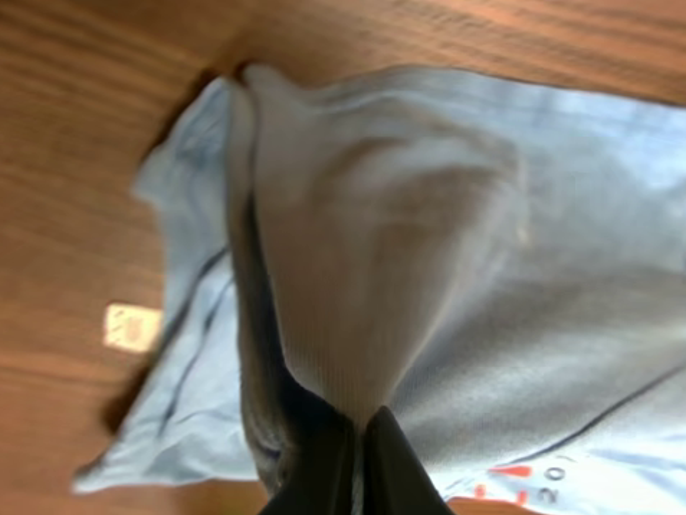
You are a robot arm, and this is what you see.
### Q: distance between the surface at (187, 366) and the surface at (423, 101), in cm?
about 16.0 centimeters

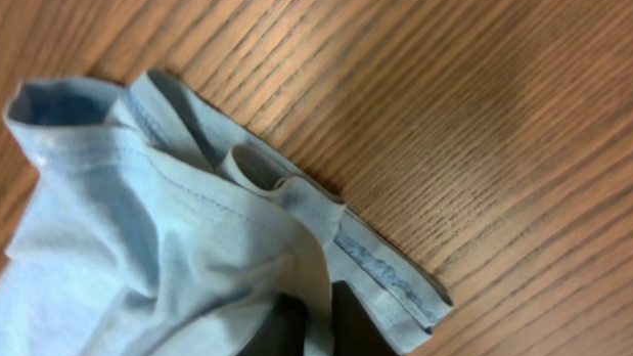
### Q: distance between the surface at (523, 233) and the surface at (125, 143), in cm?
about 17.3 centimeters

